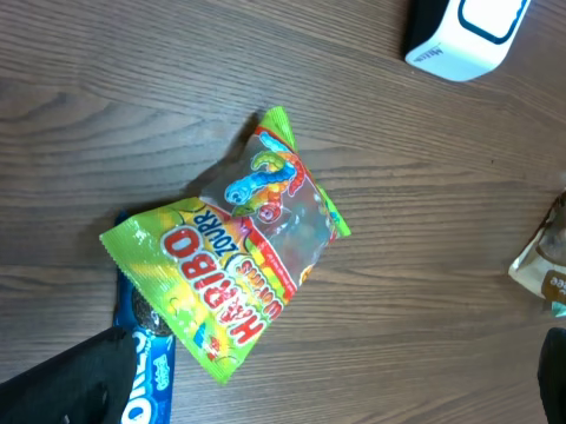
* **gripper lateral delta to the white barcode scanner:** Right: 4.6 in
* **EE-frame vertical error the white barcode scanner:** Up: 2.8 in
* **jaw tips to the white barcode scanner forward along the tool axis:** 12.1 in
